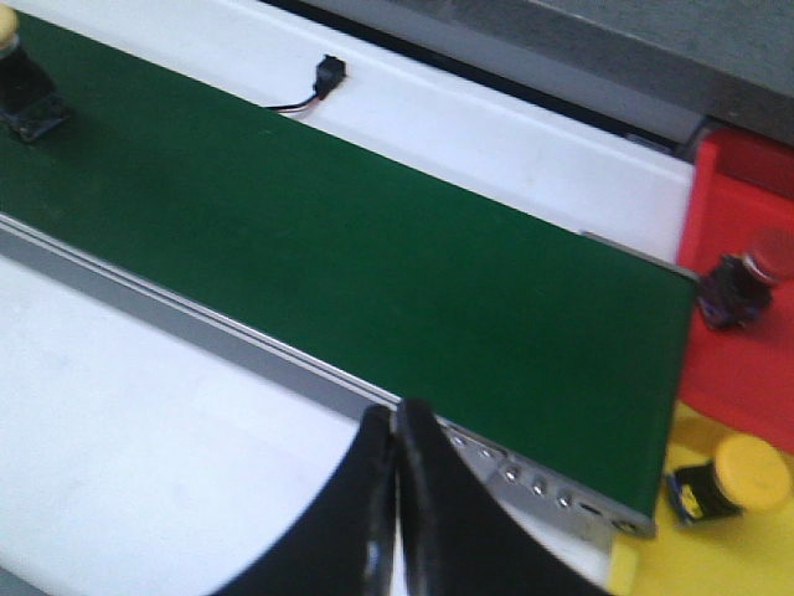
### Robot, is the red tray at pixel (x=737, y=379) under 0.6 m from your finger tips? Reply YES or NO.
YES

### Do I correct left or right to get aligned with the yellow button at pixel (x=753, y=477)?
right

### How far do you have to raise or lower the gripper, in its own frame, to point straight at the yellow button at pixel (x=753, y=477)?
down 0.129 m

